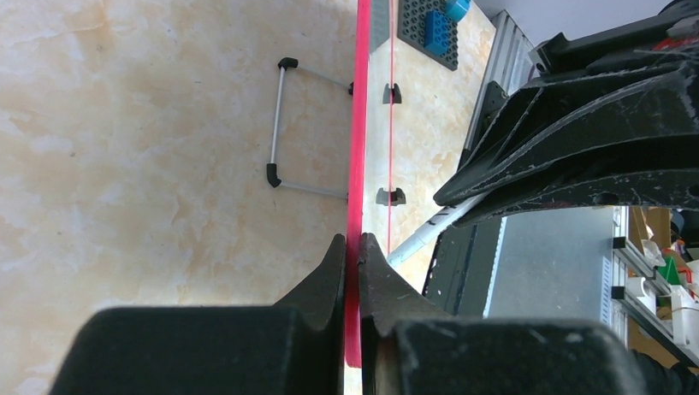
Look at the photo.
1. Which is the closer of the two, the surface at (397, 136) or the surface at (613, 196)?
the surface at (613, 196)
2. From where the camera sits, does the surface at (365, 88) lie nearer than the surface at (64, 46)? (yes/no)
yes
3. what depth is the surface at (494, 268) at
579 millimetres
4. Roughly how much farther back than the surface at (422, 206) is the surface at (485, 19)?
214 millimetres
